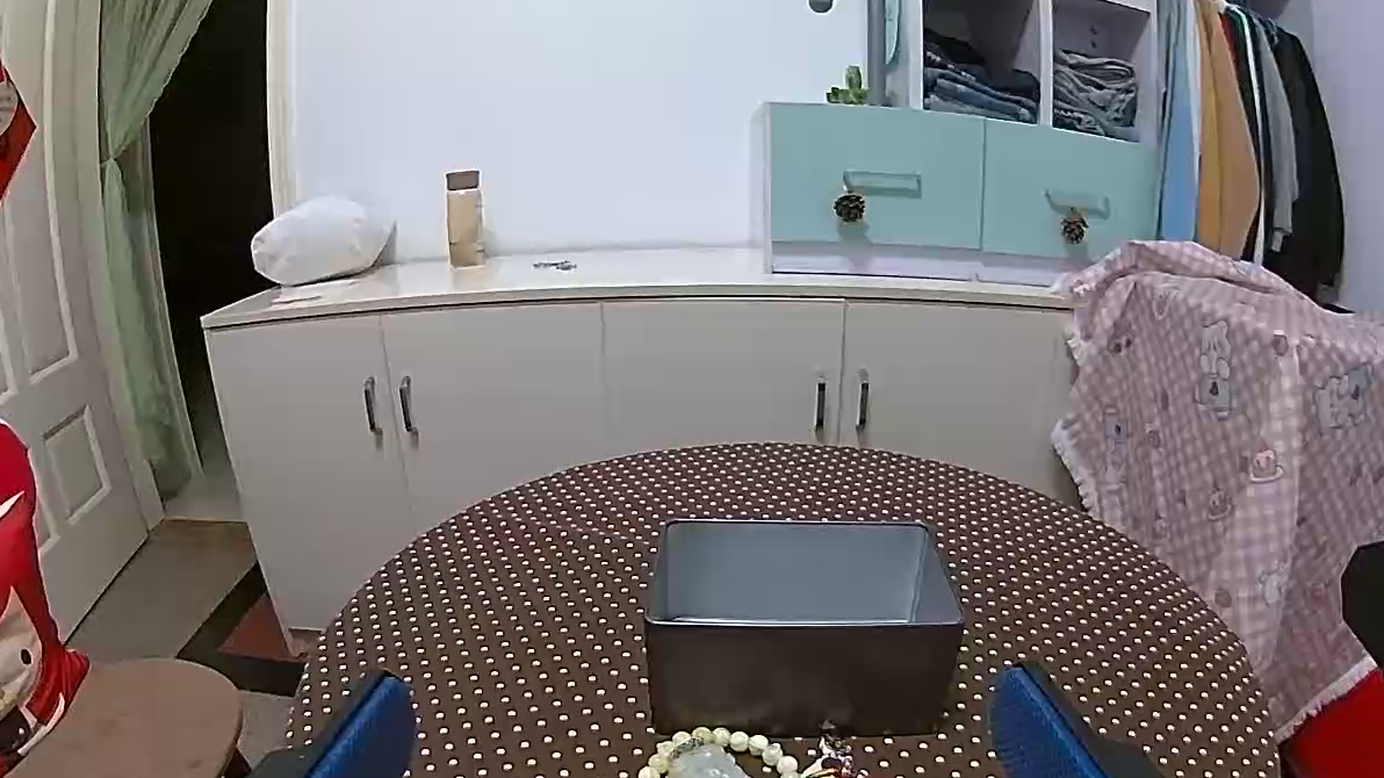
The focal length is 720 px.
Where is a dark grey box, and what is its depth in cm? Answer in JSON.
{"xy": [836, 646], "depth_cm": 29.6}
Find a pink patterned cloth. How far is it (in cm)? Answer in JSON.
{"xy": [1249, 431], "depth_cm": 71.3}
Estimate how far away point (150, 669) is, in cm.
69.8
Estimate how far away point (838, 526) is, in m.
0.368
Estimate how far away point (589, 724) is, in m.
0.327
